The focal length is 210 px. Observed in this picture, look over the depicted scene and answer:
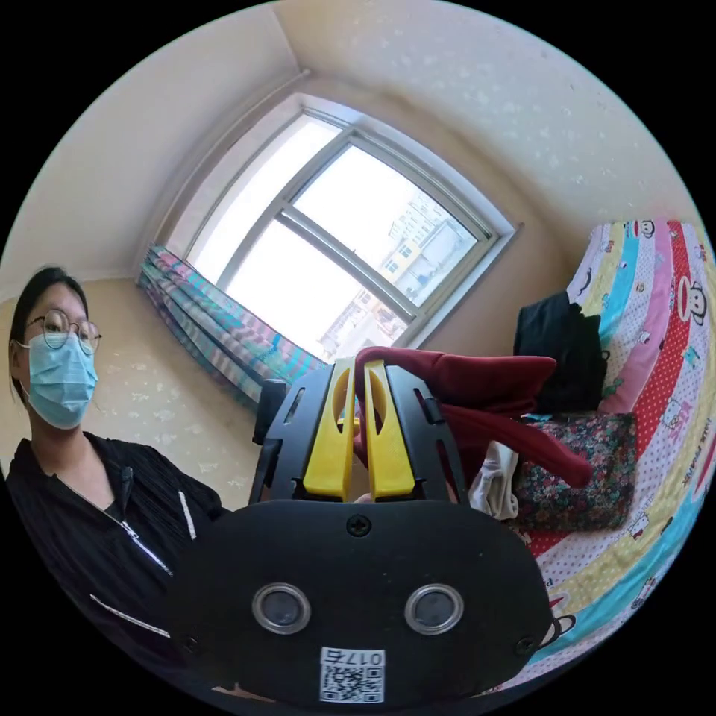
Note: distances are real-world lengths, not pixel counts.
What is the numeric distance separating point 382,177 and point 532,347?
148.5cm

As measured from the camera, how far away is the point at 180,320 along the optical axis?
117.6cm

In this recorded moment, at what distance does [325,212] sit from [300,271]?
1.582ft

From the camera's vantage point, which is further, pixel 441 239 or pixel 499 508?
pixel 441 239

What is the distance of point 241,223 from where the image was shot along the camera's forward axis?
1.339 metres

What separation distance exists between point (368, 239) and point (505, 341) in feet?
3.802

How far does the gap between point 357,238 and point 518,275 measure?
44.58 inches

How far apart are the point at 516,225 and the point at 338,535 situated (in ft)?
5.630

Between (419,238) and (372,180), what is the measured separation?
55.9 cm

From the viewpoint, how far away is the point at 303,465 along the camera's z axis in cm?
6.5

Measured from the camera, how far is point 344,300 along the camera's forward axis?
1422 millimetres

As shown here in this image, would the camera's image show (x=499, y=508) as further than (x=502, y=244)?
No

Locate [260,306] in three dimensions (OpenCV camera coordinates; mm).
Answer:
(-752, -444, 1474)

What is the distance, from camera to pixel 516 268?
1060mm

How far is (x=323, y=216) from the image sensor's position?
127.5cm

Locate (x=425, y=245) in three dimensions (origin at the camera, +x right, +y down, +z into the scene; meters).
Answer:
(0.475, -0.837, 1.293)

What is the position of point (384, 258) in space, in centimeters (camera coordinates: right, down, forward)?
(18.2, -72.9, 133.5)

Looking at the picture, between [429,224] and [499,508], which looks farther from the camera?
[429,224]

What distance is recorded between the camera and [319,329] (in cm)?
148.6

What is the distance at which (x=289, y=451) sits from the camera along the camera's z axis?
0.069m

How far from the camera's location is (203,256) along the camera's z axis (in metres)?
1.438
